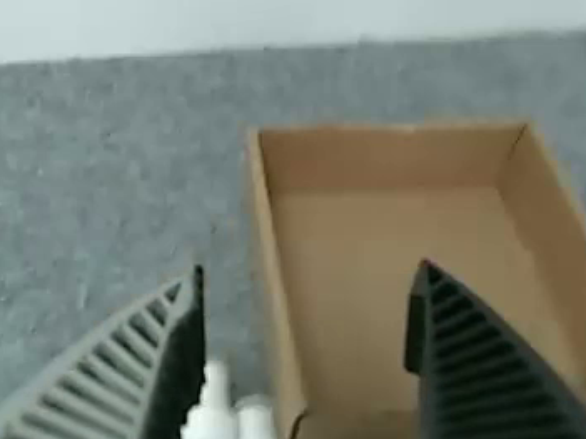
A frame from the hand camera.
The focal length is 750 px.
Q: Camera distance of the spot at <196, 79>?
Options: 51.9 cm | 77.8 cm
A: 51.9 cm
Q: Which has more distance from the camera: the spot at <75, 276> or the spot at <459, 409>?
Options: the spot at <75, 276> | the spot at <459, 409>
A: the spot at <75, 276>
Q: Is the spot at <142, 70> in front of the spot at <500, 366>, as seen from the camera?
Options: No | Yes
A: No
Q: From the camera, how far is the spot at <466, 191>?
Options: 26.8 cm | 15.4 cm | 46.6 cm | 8.9 cm
A: 46.6 cm
Q: Compute the depth of the spot at <5, 189> in camera coordinates.
Options: 175.6 cm | 44.3 cm | 88.2 cm
A: 44.3 cm
